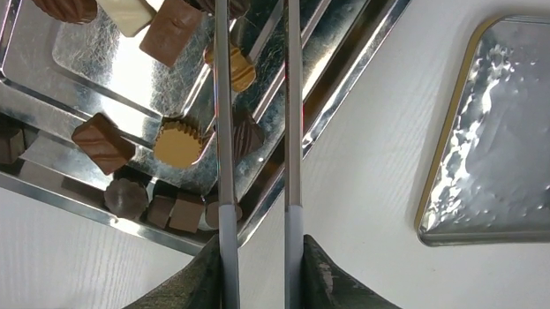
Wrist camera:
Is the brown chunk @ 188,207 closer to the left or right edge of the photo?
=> left
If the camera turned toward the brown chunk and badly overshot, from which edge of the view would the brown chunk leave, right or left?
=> right
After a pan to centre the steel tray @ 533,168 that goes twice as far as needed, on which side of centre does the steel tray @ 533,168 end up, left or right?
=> left
